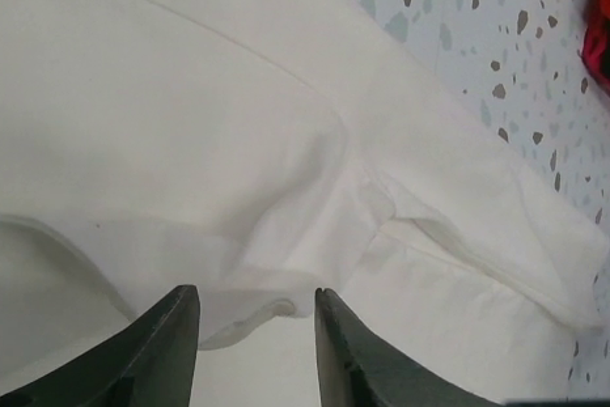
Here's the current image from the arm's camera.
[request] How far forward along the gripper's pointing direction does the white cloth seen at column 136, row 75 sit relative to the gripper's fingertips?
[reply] 10.3 centimeters along the approach axis.
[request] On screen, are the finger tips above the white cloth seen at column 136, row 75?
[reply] No.
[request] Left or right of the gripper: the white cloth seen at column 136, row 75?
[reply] For the white cloth seen at column 136, row 75, it's left.
